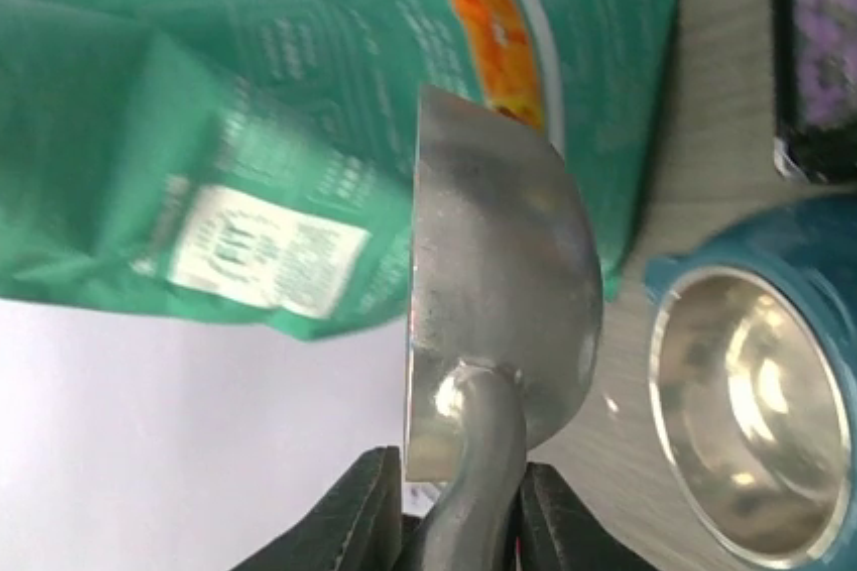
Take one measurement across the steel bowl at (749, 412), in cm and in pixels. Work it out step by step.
Actual size: about 11.8 cm
Endpoints: (701, 267), (800, 563)
Size in pixels = sqrt((800 - 701)^2 + (563 - 267)^2) = 312 px
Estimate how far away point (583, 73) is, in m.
0.41
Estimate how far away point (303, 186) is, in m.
0.34
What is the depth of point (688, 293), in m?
0.36
